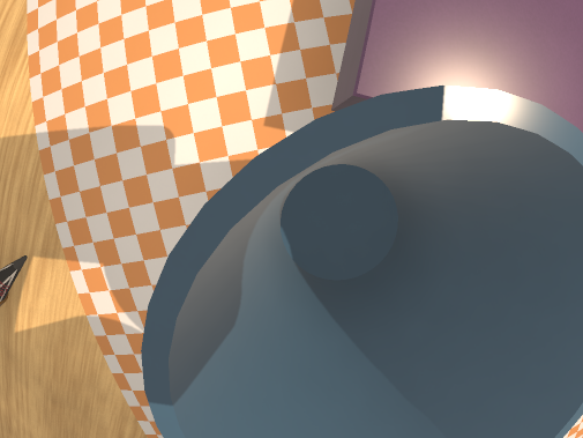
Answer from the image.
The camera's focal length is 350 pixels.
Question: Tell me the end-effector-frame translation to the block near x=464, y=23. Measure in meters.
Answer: right: 0.042, up: 0.105, back: 0.031

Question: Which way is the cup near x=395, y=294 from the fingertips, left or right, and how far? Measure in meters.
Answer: right: 0.031

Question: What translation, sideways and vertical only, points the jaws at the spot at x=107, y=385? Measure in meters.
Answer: left: 0.088, down: 0.034

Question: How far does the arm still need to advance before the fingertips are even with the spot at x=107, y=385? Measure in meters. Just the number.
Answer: 0.006

